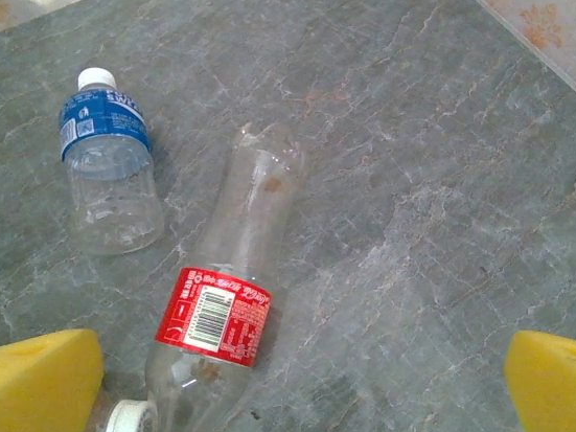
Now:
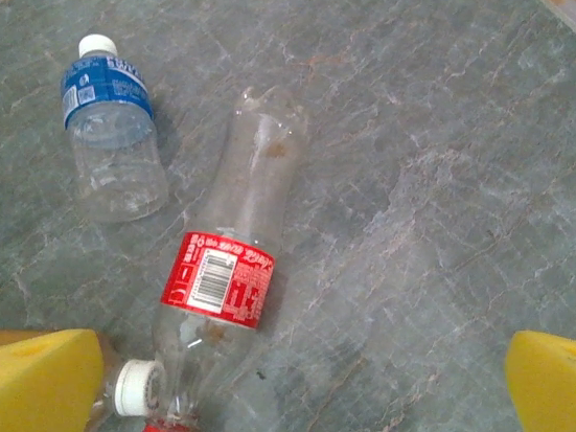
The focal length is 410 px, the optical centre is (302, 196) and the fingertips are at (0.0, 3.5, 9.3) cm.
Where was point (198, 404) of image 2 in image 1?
out of view
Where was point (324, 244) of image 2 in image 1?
[320, 279]
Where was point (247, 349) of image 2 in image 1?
[242, 388]
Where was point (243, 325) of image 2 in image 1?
[238, 364]
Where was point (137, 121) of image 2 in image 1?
[135, 154]
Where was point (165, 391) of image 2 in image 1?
out of view
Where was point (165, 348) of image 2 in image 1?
[159, 388]
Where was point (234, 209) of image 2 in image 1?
[231, 244]
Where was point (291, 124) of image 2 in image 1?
[288, 160]
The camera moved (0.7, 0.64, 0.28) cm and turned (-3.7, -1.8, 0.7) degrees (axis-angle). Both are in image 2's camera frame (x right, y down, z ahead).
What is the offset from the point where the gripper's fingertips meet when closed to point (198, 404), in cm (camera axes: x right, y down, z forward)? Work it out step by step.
Match in image 1: out of view, so can't triangulate
Depth ≈ 24.0 cm
Right of the camera ≈ -6.2 cm
Down from the camera ≈ 12.3 cm
From the fingertips = (right, down, depth) − fingertips = (-6.2, 12.3, 24.0) − (0.0, 3.5, 9.3) = (-6.2, 8.8, 14.7) cm
Between the fingers? no
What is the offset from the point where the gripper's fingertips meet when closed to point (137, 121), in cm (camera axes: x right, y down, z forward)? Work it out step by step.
Match in image 1: (135, 154)
Lens distortion: small
Without the rotation = (135, 154) rotated by (3.7, 1.8, -0.7) degrees = (148, 130)
Shift in x = 148 − 137 = 11 px
Pixels from centre = 148 − 302 = -154 px
Depth = (focal length × move right − pixels from centre × move ahead) / shift = (410 × 0.7 − (-154) × 0.28) / 11 = (287 − (-43.12)) / 11 = 330.12 / 11 = 30.0 cm
Right of the camera = (x − centre x) × depth / focal length = (137 − 302) × 30.0 / 410 = -12.1 cm
Down from the camera = (y − centre y) × depth / focal length = (121 − 196) × 30.0 / 410 = -5.5 cm
From the fingertips = (right, down, depth) − fingertips = (-12.1, -5.5, 30.0) − (0.0, 3.5, 9.3) = (-12.1, -9.0, 20.7) cm
Between the fingers? no
